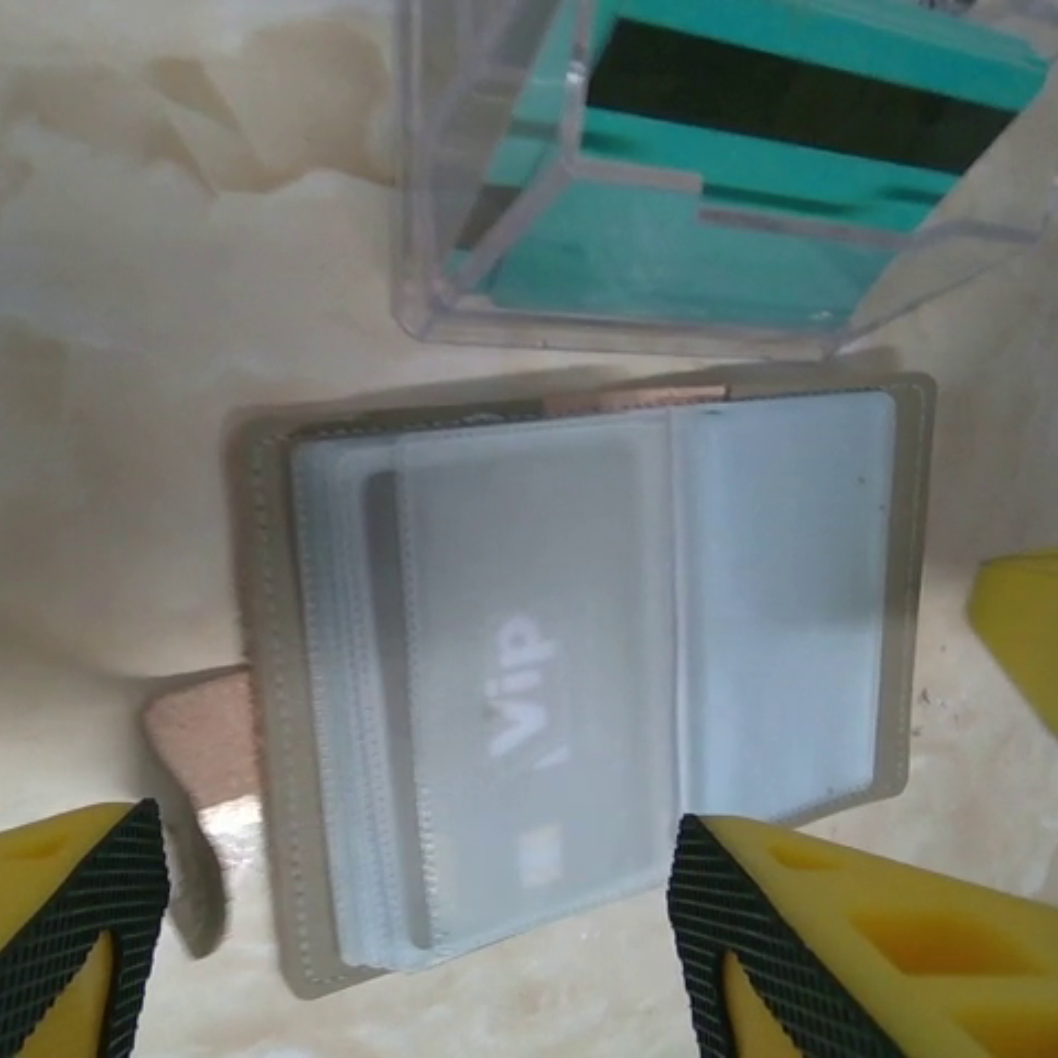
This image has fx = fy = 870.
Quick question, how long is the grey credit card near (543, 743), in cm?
9.4 cm, roughly.

